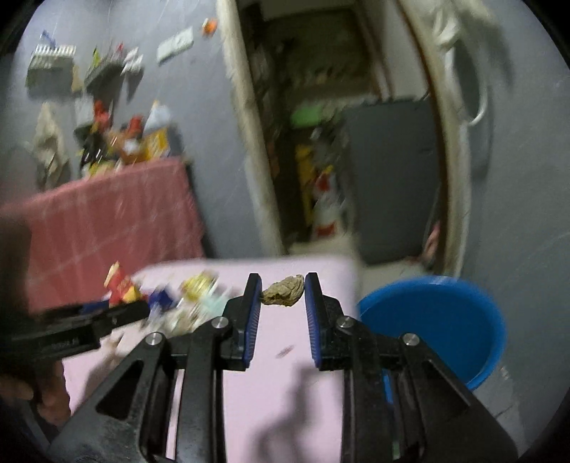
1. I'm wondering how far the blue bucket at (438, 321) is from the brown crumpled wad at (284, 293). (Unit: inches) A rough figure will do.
About 16in
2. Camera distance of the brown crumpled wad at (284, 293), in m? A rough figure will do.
About 0.11m
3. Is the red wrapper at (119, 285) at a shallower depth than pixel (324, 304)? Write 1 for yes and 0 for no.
0
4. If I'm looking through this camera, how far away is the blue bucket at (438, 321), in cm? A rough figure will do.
About 33cm
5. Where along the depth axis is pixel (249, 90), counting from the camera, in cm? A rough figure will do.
About 65cm
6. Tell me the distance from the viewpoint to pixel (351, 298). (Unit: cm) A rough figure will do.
About 26cm
